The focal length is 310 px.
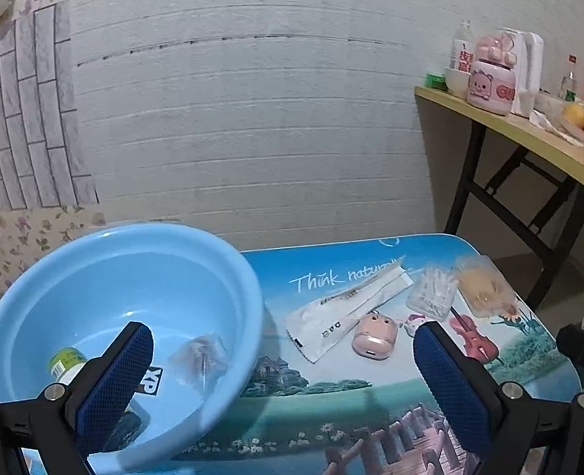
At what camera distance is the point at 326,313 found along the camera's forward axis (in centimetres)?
31.1

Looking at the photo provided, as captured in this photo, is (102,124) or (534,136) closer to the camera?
(534,136)

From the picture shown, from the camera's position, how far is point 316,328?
0.979 ft

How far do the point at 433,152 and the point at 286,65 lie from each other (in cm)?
50.7

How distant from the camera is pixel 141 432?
0.204 meters

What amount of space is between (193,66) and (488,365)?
789 millimetres

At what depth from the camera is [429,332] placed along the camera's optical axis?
0.311 ft

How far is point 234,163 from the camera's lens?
792 mm

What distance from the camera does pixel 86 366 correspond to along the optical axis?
0.227ft

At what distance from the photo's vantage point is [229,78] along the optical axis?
66.3 centimetres

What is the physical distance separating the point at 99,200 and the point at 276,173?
0.524 metres

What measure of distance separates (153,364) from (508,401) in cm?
29.8

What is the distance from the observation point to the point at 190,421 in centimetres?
14.0

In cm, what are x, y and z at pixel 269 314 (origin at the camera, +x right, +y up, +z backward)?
(-2.5, -8.5, -34.0)

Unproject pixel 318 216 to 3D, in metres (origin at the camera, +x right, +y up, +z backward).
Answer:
(0.080, 0.063, -0.926)

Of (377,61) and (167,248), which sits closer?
(167,248)

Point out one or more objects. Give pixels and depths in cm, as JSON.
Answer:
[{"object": "bottle", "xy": [67, 360], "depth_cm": 20.5}]

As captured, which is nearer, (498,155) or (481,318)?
(481,318)
